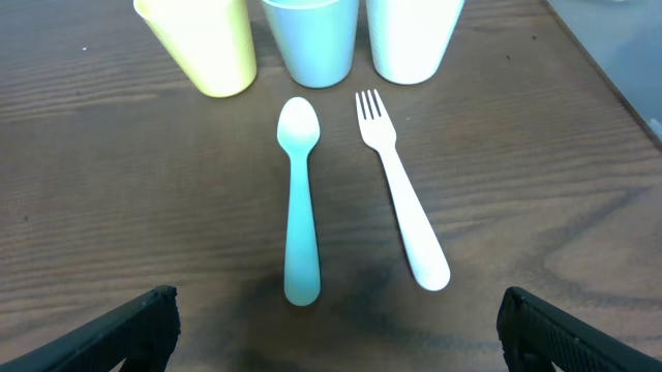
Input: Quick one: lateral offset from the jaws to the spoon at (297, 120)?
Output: Left: 1.1 in.
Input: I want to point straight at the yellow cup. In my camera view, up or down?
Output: Up.
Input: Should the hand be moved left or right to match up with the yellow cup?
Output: Left.
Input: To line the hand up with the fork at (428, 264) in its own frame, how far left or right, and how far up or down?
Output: Right: 2.3 in, then down: 2.4 in.
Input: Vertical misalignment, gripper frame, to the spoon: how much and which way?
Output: Up: 0.1 in.
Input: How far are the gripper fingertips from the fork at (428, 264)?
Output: 4.9 in.
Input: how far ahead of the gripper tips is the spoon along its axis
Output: 7.5 in.
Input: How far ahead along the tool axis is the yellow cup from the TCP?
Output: 7.1 in.
